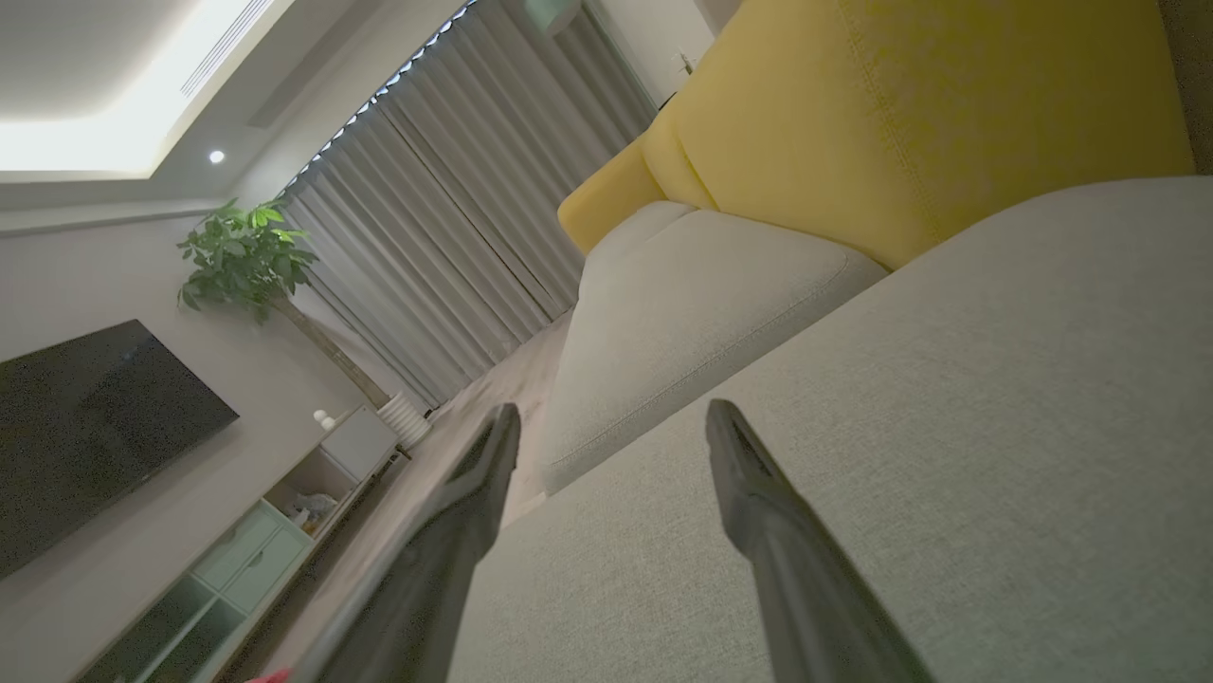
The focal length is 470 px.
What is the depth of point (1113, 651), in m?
0.143
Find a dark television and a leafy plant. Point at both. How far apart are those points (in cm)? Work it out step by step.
Dark television: pixel (86, 428), depth ≈ 188.6 cm
Leafy plant: pixel (243, 250), depth ≈ 280.0 cm
Gap across the image ≈ 99.5 cm
Depth gap = 280.0 - 188.6 = 91.4 cm
Total distance = sqrt(gap across the image^2 + depth gap^2) = sqrt(99.5^2 + 91.4^2) = 135.1 cm
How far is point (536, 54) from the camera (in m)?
3.130
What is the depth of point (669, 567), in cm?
28.7
